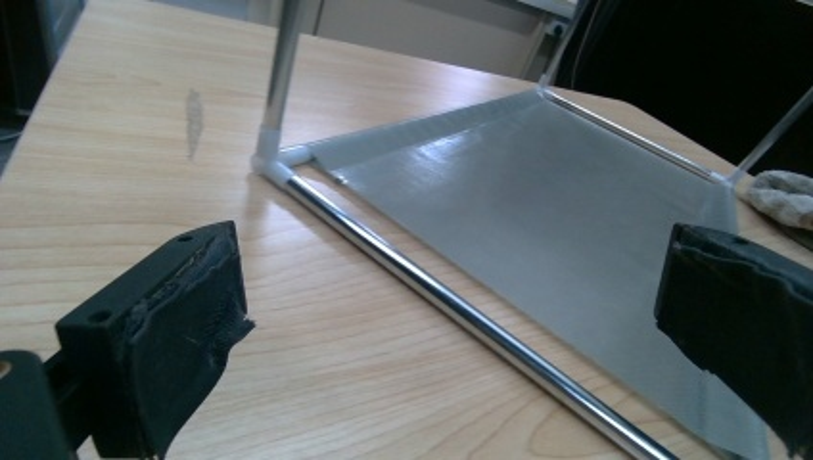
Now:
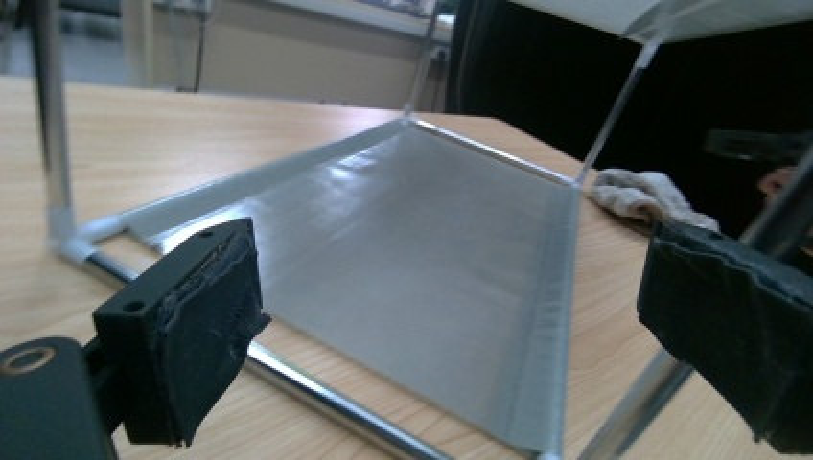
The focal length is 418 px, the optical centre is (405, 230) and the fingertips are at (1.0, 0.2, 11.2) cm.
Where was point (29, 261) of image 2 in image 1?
[239, 176]
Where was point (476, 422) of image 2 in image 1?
[666, 410]
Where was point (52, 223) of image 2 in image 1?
[260, 144]
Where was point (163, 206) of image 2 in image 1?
[342, 143]
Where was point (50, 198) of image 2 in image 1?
[265, 123]
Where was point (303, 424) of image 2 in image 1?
[497, 374]
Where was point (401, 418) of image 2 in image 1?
[590, 389]
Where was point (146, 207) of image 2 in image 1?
[328, 142]
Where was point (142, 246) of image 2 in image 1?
[327, 177]
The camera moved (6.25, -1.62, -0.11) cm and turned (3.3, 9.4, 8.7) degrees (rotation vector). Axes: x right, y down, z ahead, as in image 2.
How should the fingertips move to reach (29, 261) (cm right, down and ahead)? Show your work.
In image 1: (239, 176)
Lens distortion: small
With the camera's turn undone = (239, 176) rotated by (-3.3, -9.4, -8.7) degrees = (149, 230)
Shift in x = 149 - 29 = 120 px
Pixels from centre = 149 - 405 = -256 px
Depth = (focal length · move right - pixels from centre · move ahead) / shift = (418 · 6.25 - (-256) · (-0.11)) / 120 = (2612.5 - 28.16) / 120 = 2584.34 / 120 = 21.5 cm
Right of the camera ≈ -19.6 cm
Down from the camera ≈ 1.6 cm
Offset = (right, down, depth) - fingertips = (-19.6, 1.6, 21.5) - (1.0, 0.2, 11.2) = (-20.6, 1.4, 10.3) cm
Between the fingers? no
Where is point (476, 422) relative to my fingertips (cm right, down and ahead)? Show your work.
In image 1: (666, 410)
Lens distortion: small
With the camera's turn undone = (666, 410) rotated by (-3.3, -9.4, -8.7) degrees = (607, 388)
Shift in x = 607 - 476 = 131 px
Pixels from centre = 607 - 405 = 202 px
Depth = (focal length · move right - pixels from centre · move ahead) / shift = (418 · 6.25 - 202 · (-0.11)) / 131 = (2612.5 - (-22.22)) / 131 = 2634.72 / 131 = 20.1 cm
Right of the camera = (x - centre x) · depth / focal length = (476 - 405) · 20.1 / 418 = 3.4 cm
Down from the camera = (y - centre y) · depth / focal length = (422 - 230) · 20.1 / 418 = 9.2 cm
Offset = (right, down, depth) - fingertips = (3.4, 9.2, 20.1) - (1.0, 0.2, 11.2) = (2.4, 9.0, 8.9) cm
Between the fingers? no
